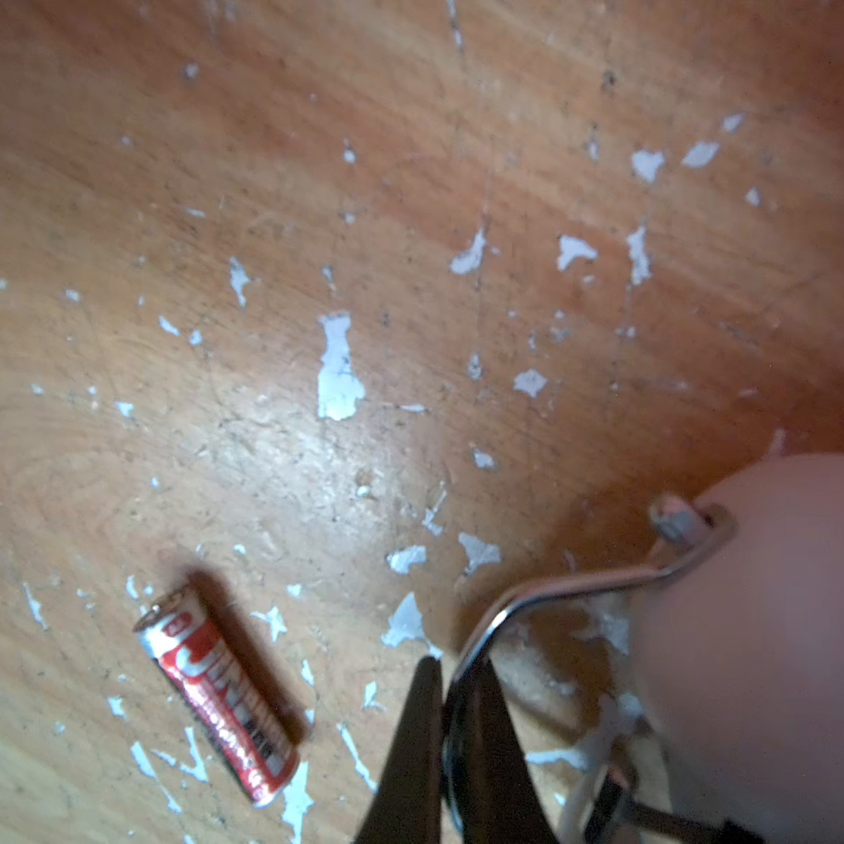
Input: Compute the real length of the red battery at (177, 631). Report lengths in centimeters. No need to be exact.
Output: 5 centimeters
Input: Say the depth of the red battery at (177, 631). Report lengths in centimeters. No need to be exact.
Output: 10 centimeters
